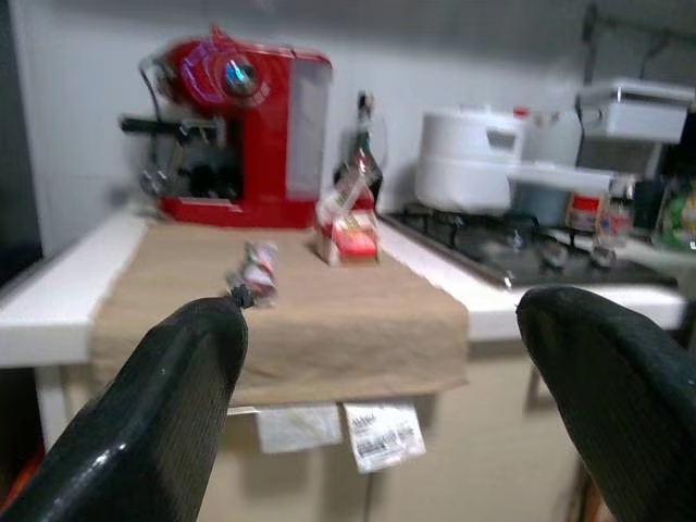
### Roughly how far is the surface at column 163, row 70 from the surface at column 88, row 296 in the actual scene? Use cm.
They're about 38.0 cm apart.

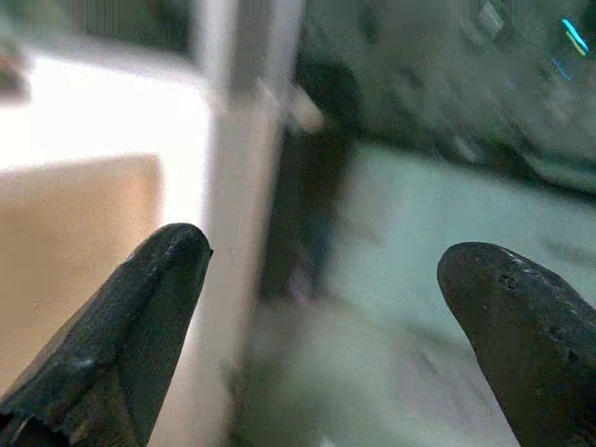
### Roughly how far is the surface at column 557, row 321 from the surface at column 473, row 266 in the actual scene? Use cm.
They're about 2.3 cm apart.

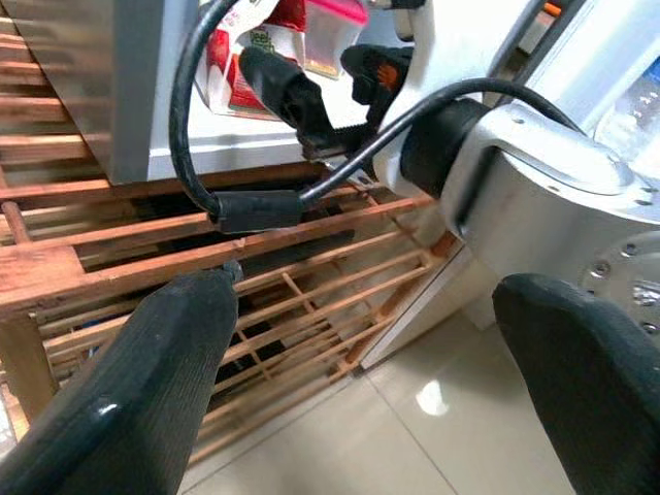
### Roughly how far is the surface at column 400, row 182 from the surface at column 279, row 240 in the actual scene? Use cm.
They're about 13.0 cm apart.

